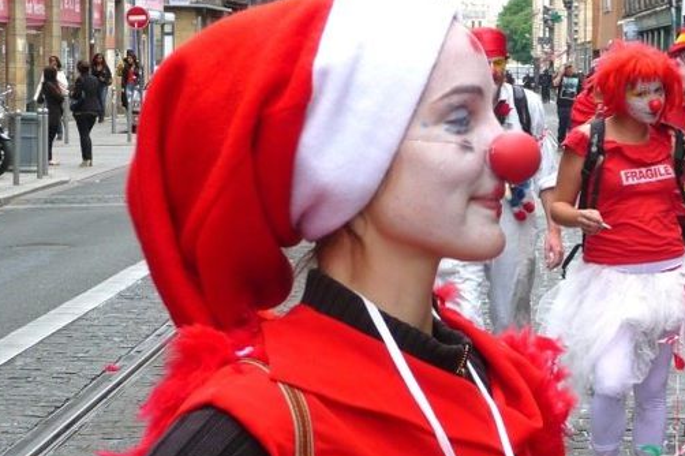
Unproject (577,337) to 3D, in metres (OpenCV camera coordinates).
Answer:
(0.85, 0.40, 6.45)

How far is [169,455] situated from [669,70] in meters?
4.91

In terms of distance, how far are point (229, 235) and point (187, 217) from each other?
57 mm

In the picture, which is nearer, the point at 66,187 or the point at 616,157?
the point at 616,157

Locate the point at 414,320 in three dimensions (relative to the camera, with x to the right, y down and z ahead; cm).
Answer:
(8, 10, 200)

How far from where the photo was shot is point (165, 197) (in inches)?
77.2

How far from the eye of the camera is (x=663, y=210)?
659cm

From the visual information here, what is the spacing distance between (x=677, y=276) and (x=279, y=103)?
16.0 ft

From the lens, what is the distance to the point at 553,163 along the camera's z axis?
788 cm

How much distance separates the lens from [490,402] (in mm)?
2014

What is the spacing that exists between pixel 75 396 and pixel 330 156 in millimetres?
7238

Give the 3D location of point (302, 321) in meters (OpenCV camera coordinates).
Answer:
(-0.04, 0.10, 1.96)

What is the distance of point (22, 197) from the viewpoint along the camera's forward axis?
23612 mm

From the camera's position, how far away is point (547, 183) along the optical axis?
23.6 feet

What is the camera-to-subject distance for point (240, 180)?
6.23 ft

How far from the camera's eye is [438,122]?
6.47ft

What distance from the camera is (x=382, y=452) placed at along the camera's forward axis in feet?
6.02

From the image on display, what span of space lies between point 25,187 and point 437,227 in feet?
75.0

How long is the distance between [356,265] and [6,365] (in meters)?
8.20

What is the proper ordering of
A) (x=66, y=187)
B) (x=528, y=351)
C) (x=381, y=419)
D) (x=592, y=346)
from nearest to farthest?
(x=381, y=419) → (x=528, y=351) → (x=592, y=346) → (x=66, y=187)

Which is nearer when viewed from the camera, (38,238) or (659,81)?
(659,81)

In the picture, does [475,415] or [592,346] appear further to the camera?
[592,346]

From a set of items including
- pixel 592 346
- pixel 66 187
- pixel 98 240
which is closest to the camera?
pixel 592 346
